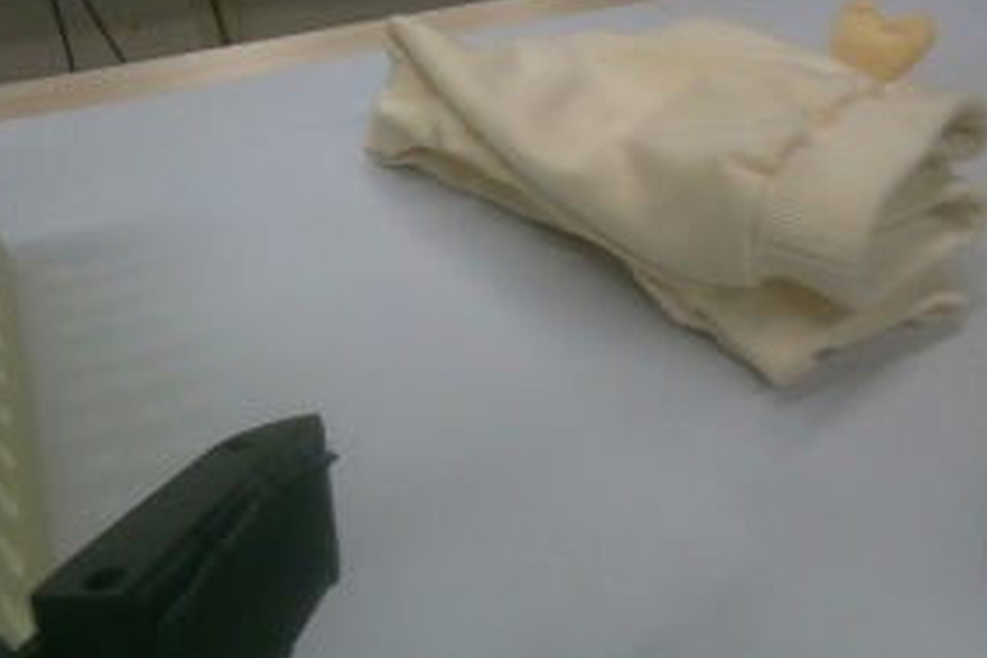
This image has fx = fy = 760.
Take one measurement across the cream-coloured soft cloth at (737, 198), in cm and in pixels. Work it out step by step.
Physical size ~ 20.0 cm
Edge pixels: (383, 93), (947, 261)
Size in pixels = sqrt((947 - 383)**2 + (261 - 93)**2) = 588 px
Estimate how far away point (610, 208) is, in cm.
21.1
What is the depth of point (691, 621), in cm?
16.2
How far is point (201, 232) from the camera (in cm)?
26.0
